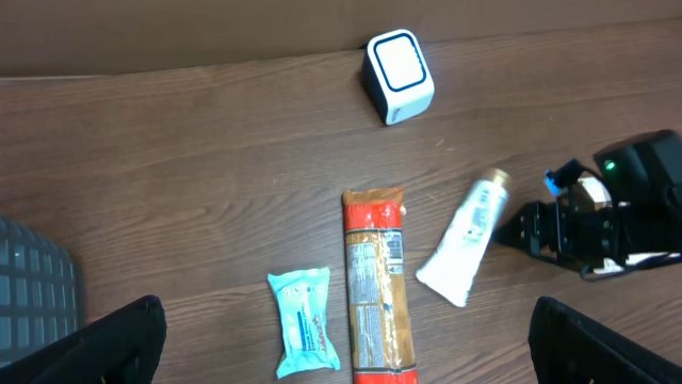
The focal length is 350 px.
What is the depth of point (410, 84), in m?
0.55
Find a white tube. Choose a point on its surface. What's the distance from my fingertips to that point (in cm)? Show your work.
Where the fingertips would meet: pixel (339, 315), depth ≈ 9.5 cm
White tube: pixel (445, 273), depth ≈ 50.1 cm
Forward = object depth − fingertip depth = 50.1 − 9.5 = 40.6 cm
Right of the fingertips ≈ 15.0 cm
Down from the fingertips ≈ 8.3 cm
Straight-line distance = √(forward² + right² + down²) = √(40.6² + 15.0² + 8.3²) = 44.1 cm
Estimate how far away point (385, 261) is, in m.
0.48
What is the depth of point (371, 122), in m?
0.59
